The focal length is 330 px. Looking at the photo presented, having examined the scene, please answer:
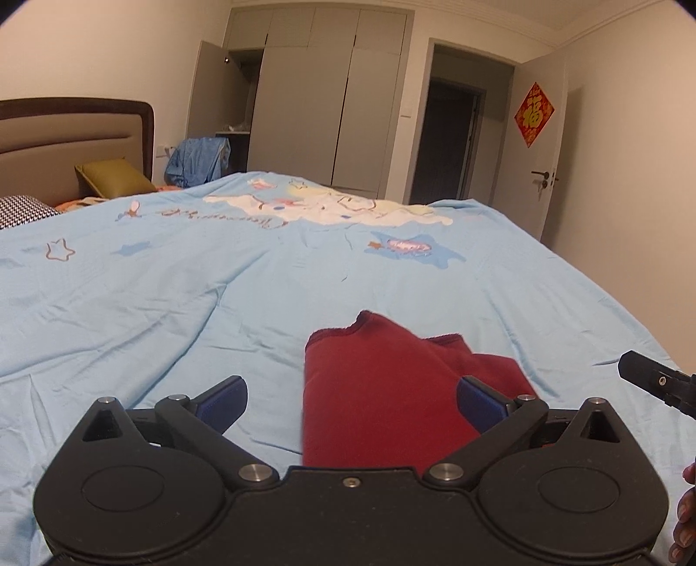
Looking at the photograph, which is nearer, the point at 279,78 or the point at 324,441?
the point at 324,441

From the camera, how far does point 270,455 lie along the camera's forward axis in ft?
0.792

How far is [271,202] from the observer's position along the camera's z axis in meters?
1.267

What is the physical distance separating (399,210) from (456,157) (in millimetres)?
3249

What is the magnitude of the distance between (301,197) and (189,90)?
203.8 centimetres

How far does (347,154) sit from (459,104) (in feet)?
7.086

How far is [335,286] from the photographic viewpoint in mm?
570

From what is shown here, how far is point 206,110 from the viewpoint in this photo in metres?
2.557

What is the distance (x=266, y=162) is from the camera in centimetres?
284.3

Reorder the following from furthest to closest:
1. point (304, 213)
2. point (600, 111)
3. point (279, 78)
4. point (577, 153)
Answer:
point (279, 78), point (577, 153), point (600, 111), point (304, 213)

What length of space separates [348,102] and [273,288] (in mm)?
2703

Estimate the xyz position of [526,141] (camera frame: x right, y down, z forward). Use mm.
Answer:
(1376, -1297, 2162)

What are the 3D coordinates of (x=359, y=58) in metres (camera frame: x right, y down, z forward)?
(0.027, -2.220, 2.377)

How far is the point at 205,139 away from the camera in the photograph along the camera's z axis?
238.5cm

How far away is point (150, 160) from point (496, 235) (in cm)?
217.3

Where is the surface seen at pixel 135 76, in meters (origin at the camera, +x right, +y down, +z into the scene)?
(-1.625, -1.651, 1.537)

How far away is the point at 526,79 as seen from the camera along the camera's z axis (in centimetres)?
205.4

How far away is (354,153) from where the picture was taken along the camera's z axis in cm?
275.0

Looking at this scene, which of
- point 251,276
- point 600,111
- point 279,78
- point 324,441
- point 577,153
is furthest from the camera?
point 279,78

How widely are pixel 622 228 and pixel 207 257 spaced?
2206 millimetres

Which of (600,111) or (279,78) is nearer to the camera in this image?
(600,111)

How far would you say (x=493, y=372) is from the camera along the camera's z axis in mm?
328
